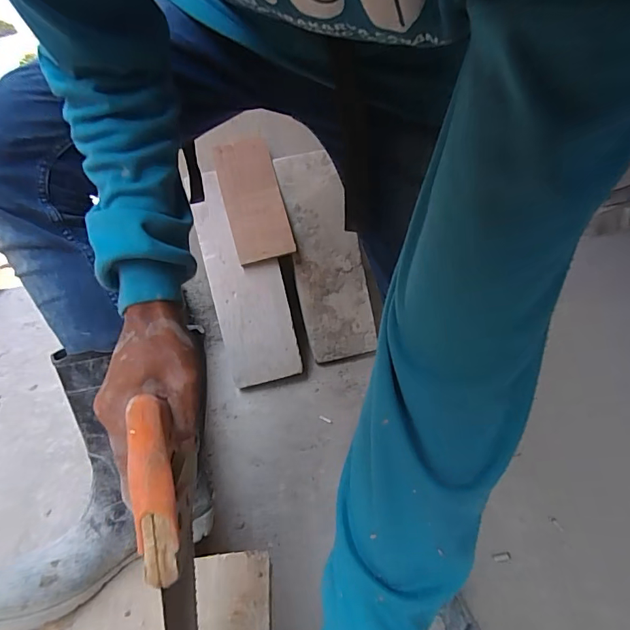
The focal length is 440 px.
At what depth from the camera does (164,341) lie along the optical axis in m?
0.325

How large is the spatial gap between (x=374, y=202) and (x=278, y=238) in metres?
0.752

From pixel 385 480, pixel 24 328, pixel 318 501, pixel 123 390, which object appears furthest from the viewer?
pixel 24 328

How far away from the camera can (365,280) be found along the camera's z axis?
1280 mm

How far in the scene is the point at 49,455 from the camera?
27.29 inches

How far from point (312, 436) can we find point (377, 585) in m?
0.810

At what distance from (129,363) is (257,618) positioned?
301mm

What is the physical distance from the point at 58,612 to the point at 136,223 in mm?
401

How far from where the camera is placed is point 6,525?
22.89 inches

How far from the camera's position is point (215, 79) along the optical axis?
0.456 meters

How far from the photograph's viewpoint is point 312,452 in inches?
40.13

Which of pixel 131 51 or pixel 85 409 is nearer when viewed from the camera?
pixel 131 51

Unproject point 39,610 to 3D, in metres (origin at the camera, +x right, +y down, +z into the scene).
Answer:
(-0.265, 0.285, 0.427)

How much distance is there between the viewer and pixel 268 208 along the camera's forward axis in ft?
3.867

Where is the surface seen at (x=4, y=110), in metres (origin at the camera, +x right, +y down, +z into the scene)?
(-0.275, -0.181, 0.393)

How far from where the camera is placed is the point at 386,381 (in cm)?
25.8

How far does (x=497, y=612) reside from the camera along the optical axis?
0.671m

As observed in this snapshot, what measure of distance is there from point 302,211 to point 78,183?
0.831 m

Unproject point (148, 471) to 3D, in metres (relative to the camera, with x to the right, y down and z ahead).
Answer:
(-0.113, 0.106, 0.301)

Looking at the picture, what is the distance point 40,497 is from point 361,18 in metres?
0.692

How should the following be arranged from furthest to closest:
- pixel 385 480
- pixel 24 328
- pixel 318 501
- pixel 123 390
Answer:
pixel 24 328
pixel 318 501
pixel 123 390
pixel 385 480

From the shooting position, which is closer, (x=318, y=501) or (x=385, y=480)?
(x=385, y=480)

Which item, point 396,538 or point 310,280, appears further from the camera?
point 310,280
